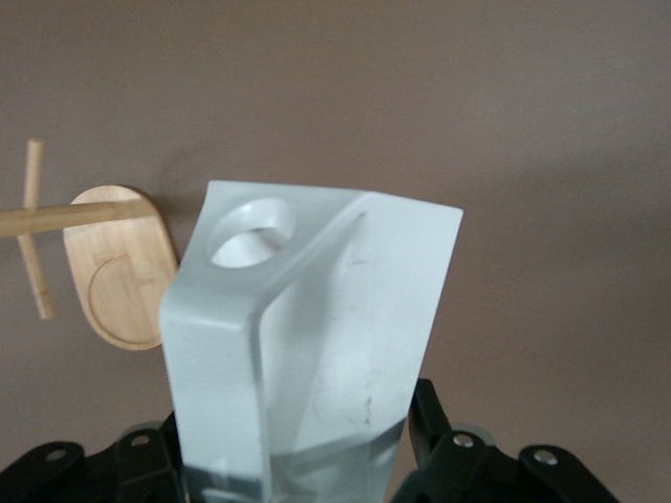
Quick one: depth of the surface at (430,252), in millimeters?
143 mm
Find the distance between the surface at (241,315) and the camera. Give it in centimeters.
8.8 cm
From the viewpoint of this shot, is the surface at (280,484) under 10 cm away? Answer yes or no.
no
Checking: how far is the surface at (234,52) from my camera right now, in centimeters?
48.0 cm
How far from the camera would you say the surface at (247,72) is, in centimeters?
48.3 cm
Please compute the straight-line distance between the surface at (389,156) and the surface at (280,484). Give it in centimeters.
41.9 cm
